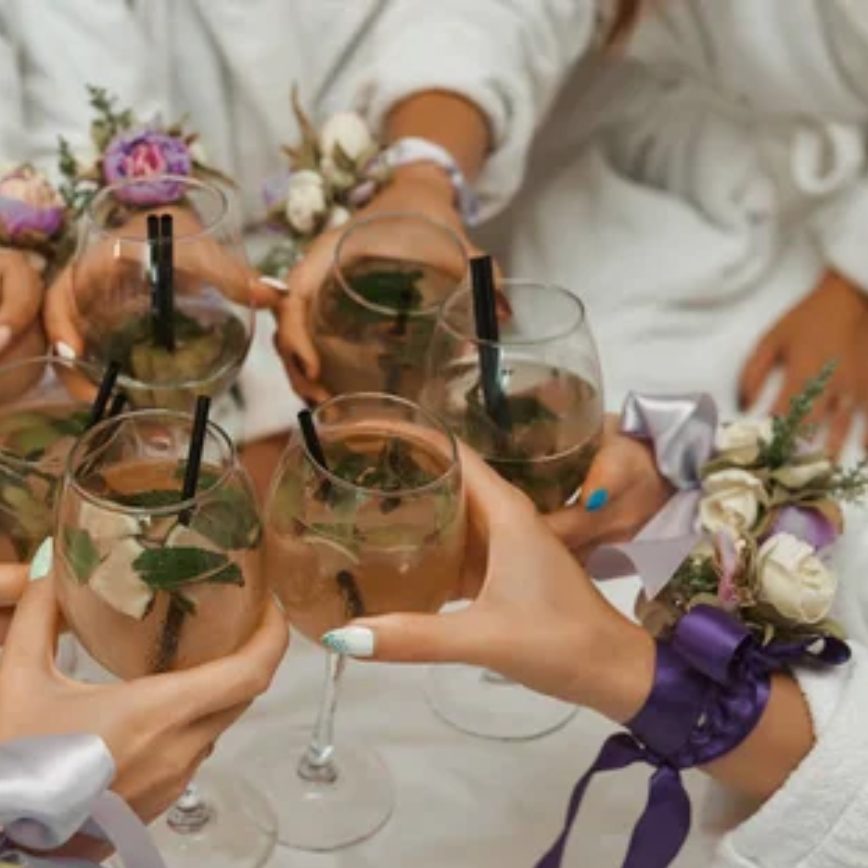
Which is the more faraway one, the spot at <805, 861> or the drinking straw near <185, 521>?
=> the spot at <805, 861>
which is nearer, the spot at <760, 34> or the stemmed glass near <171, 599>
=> the stemmed glass near <171, 599>
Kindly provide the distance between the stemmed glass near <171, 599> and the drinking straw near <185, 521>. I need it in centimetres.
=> 4.5 centimetres
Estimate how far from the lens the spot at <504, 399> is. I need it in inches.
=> 40.6 inches
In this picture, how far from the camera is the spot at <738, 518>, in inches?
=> 40.5 inches
